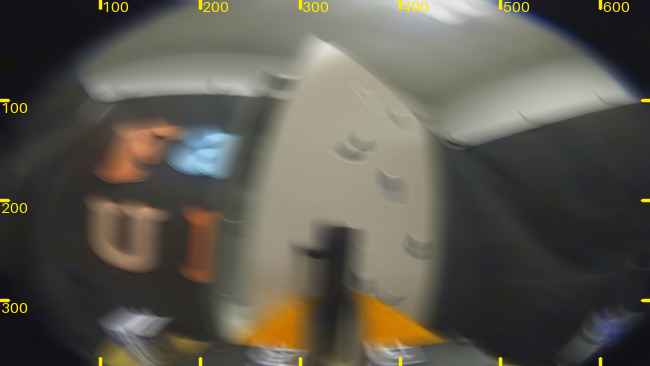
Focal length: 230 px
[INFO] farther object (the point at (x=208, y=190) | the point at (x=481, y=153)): point at (x=481, y=153)
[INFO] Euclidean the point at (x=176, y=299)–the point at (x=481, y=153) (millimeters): 1758
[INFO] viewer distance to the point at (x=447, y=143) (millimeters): 1311
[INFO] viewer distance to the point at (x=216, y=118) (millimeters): 956
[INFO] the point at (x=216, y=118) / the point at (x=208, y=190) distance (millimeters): 410
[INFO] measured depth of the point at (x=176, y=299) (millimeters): 598
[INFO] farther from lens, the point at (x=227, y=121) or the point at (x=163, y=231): point at (x=227, y=121)
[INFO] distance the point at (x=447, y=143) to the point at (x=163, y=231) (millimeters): 1567
